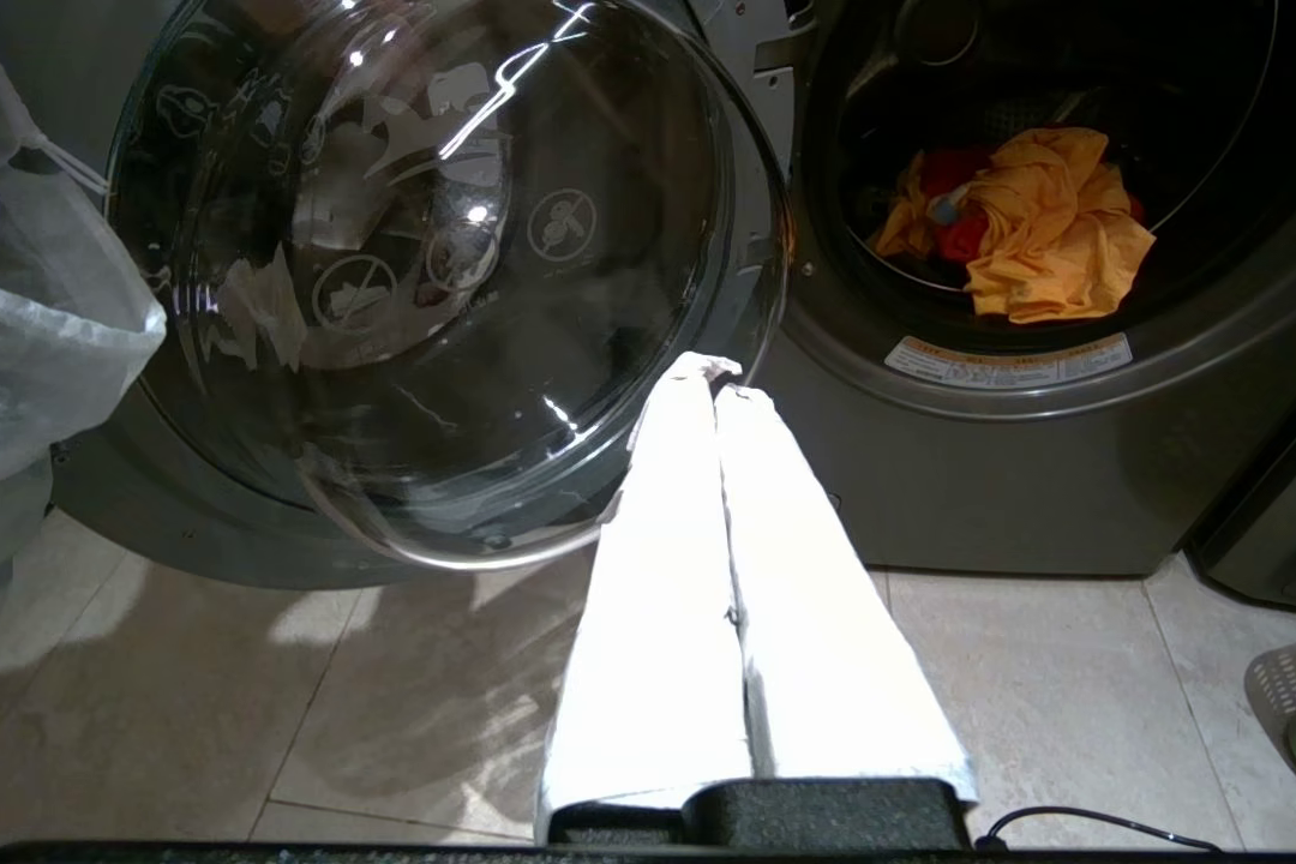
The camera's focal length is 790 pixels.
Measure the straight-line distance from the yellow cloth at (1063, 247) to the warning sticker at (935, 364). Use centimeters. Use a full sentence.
Taking depth into account, the yellow cloth at (1063, 247) and the warning sticker at (935, 364) are 17.8 centimeters apart.
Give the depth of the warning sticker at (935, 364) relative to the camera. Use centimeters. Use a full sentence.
The warning sticker at (935, 364) has a depth from the camera of 81.8 centimeters.
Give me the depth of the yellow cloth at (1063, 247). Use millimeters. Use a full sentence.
Measured from the camera, the yellow cloth at (1063, 247) is 809 millimeters away.
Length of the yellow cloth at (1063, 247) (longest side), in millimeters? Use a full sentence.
The span of the yellow cloth at (1063, 247) along its longest direction is 204 millimeters.
